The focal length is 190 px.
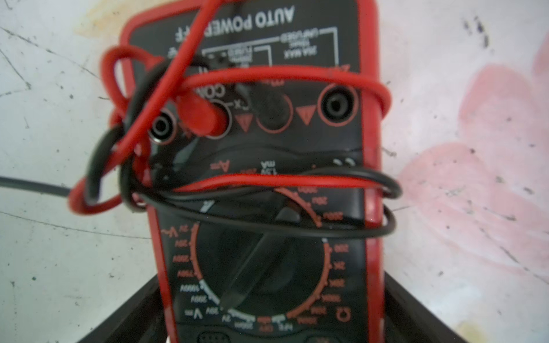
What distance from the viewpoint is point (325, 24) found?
0.175ft

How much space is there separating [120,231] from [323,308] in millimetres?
112

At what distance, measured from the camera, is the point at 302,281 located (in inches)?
2.61

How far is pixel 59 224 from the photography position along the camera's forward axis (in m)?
0.112

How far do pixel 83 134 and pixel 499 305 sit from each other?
225mm

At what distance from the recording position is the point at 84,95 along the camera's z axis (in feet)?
0.330

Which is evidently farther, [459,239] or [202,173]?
[459,239]

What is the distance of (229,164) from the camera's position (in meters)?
0.062

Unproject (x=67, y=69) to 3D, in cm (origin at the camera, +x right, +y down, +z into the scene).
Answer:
(-11.0, -5.1, 10.0)

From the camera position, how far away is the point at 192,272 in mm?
70

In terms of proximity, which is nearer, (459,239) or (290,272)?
(290,272)

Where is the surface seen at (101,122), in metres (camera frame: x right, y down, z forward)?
(-0.093, -0.025, 0.102)

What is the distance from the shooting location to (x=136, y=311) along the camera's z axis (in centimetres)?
6.9

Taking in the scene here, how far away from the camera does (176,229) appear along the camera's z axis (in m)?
0.068

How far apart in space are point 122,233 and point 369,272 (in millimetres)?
125

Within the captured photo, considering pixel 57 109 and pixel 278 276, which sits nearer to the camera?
pixel 278 276

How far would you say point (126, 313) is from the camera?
66 millimetres

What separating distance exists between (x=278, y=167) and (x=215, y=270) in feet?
0.134

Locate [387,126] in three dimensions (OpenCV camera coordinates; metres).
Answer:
(0.052, -0.019, 0.090)

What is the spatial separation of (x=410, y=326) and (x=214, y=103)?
9.4cm
